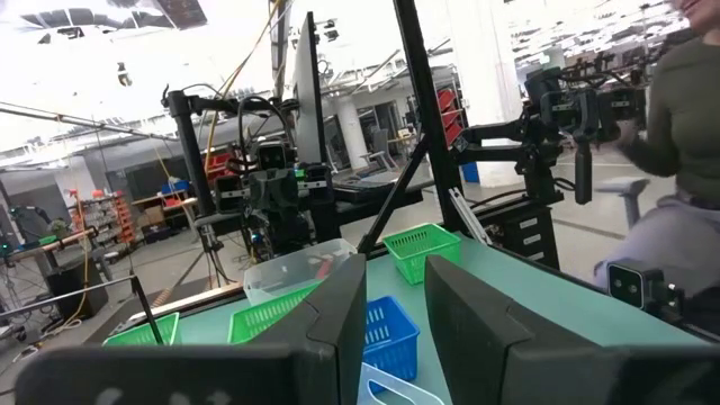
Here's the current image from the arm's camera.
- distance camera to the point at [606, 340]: 0.330 metres
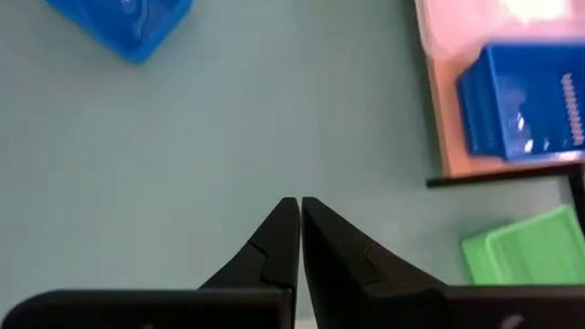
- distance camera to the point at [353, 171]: 0.402 metres
